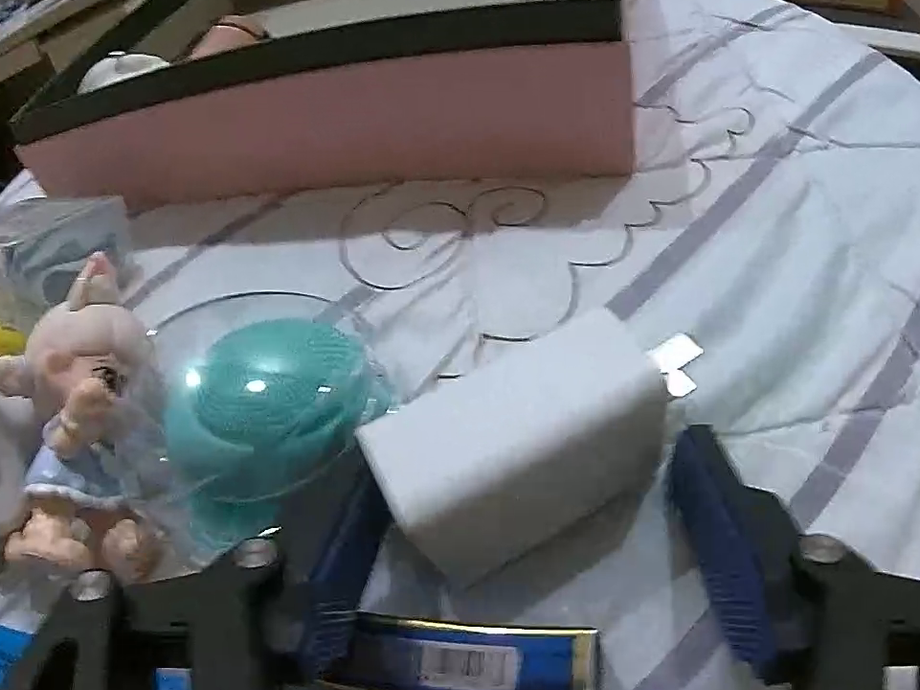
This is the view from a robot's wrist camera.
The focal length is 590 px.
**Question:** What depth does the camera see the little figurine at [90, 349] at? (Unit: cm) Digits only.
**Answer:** 11.6

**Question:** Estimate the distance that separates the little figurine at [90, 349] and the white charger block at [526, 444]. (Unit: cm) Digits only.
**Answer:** 11.2

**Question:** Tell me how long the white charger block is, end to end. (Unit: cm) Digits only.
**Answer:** 5.0

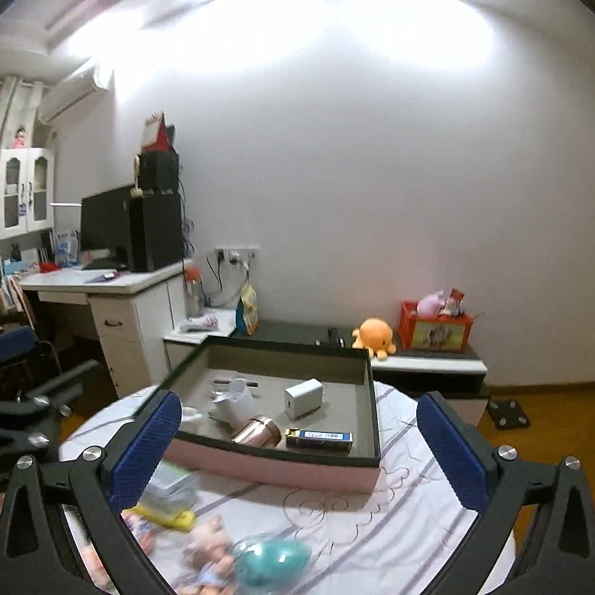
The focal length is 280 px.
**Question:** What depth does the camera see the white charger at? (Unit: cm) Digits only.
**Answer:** 36.5

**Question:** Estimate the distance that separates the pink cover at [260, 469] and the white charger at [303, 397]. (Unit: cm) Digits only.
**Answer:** 12.6

